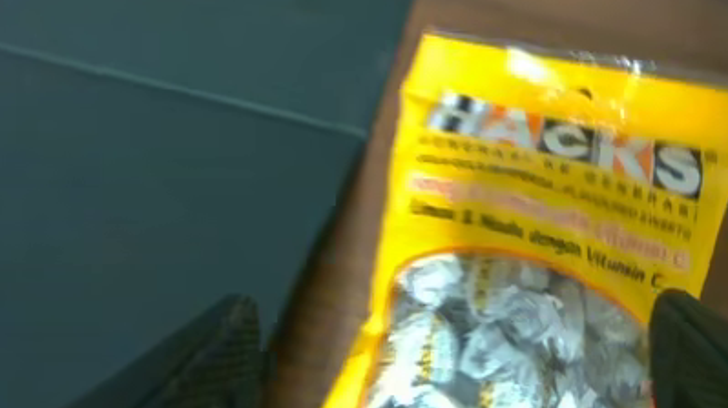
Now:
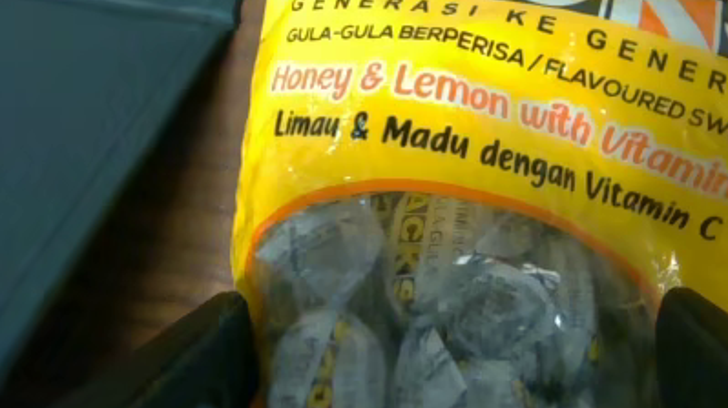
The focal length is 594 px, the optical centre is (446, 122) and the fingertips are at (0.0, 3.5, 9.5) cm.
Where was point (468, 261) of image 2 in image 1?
[514, 290]
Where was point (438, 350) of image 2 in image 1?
[498, 336]
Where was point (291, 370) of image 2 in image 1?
[413, 343]
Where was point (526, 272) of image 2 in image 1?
[546, 298]
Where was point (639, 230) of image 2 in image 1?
[615, 278]
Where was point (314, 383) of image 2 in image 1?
[423, 348]
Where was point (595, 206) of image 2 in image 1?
[592, 266]
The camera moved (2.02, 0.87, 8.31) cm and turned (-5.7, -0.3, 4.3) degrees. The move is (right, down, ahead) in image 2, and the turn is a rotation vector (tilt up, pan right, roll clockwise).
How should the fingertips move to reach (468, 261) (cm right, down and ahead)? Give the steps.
In image 1: (514, 290)
Lens distortion: small
Without the rotation = (514, 290) rotated by (5.7, 0.3, -4.3) degrees = (526, 222)
Shift in x = 526 - 468 = 58 px
Pixels from centre = 526 - 446 = 80 px
Depth = (focal length * move right - pixels from centre * move ahead) / shift = (594 * 2.02 - 80 * 8.31) / 58 = (1199.88 - 664.8) / 58 = 535.08 / 58 = 9.2 cm
Right of the camera = (x - centre x) * depth / focal length = (468 - 446) * 9.2 / 594 = 0.3 cm
Down from the camera = (y - centre y) * depth / focal length = (261 - 122) * 9.2 / 594 = 2.2 cm
Offset = (right, down, depth) - fingertips = (0.3, 2.2, 9.2) - (0.0, 3.5, 9.5) = (0.3, -1.3, -0.3) cm
If I closed now, would that point be between the fingertips? maybe
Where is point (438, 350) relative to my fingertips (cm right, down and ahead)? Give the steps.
In image 1: (498, 336)
Lens distortion: small
Without the rotation = (498, 336) rotated by (5.7, 0.3, -4.3) degrees = (513, 267)
Shift in y = 267 - 350 = -83 px
Pixels from centre = 267 - 122 = 145 px
Depth = (focal length * move down - pixels from centre * move ahead) / shift = (594 * 0.87 - 145 * 8.31) / (-83) = (516.78 - 1204.95) / (-83) = -688.17 / (-83) = 8.3 cm
Right of the camera = (x - centre x) * depth / focal length = (438 - 446) * 8.3 / 594 = -0.1 cm
Down from the camera = (y - centre y) * depth / focal length = (350 - 122) * 8.3 / 594 = 3.2 cm
Offset = (right, down, depth) - fingertips = (-0.1, 3.2, 8.3) - (0.0, 3.5, 9.5) = (-0.1, -0.3, -1.2) cm
If I closed now, would that point be between the fingertips? yes
